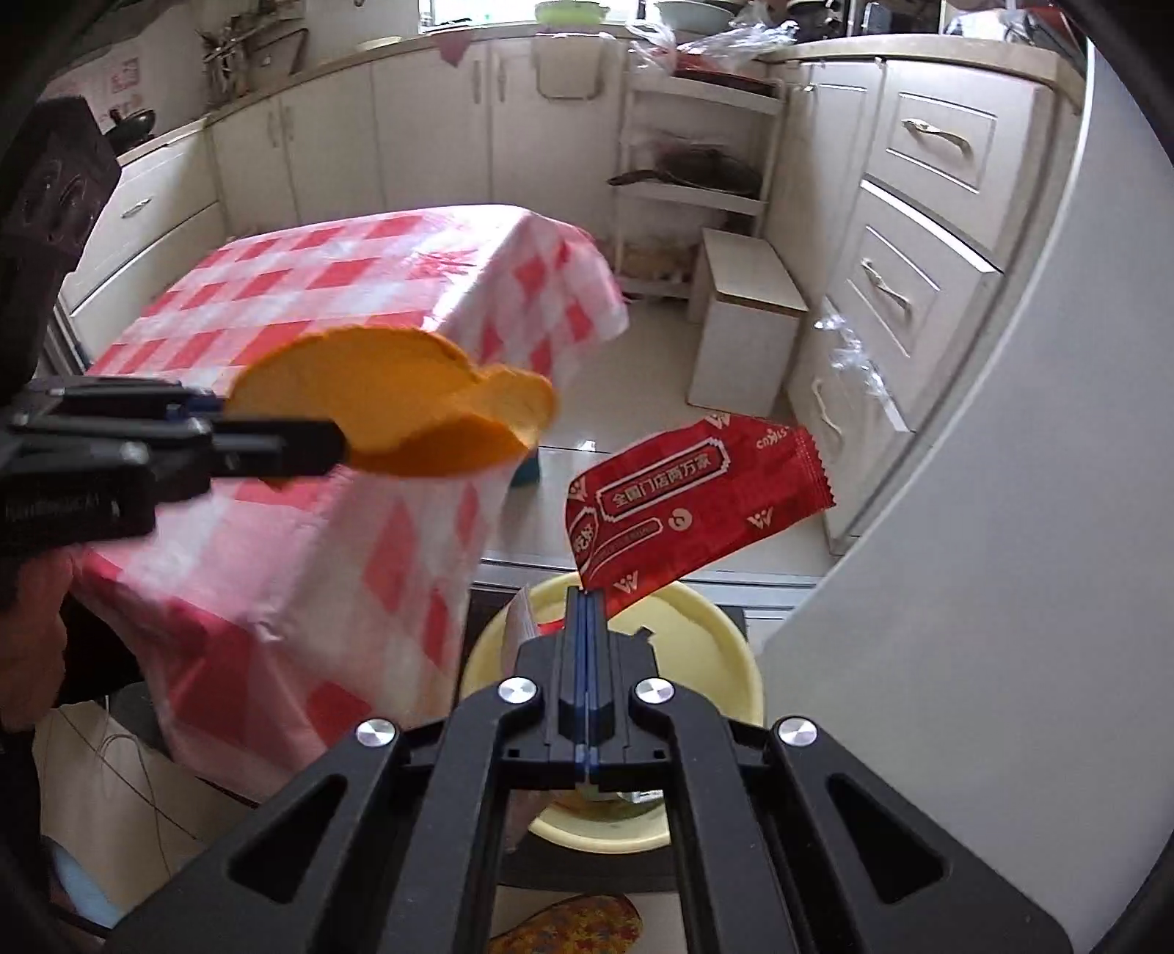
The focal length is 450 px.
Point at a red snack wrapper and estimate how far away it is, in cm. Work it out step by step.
Position in the image: (682, 498)
Edges: (659, 434), (720, 557)
Apparent size = √((720 − 659)² + (557 − 434)²) = 137 px
True size ≈ 4.1 cm
Depth = focal length × true size ÷ apparent size = 450 × 4.1 ÷ 137 = 13.5 cm
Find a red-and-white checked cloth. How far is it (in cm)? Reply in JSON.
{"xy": [275, 617], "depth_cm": 13.8}
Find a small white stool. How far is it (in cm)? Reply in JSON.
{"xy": [752, 310], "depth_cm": 72.7}
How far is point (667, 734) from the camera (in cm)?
7.1
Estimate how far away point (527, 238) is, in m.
0.42
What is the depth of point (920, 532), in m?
0.25
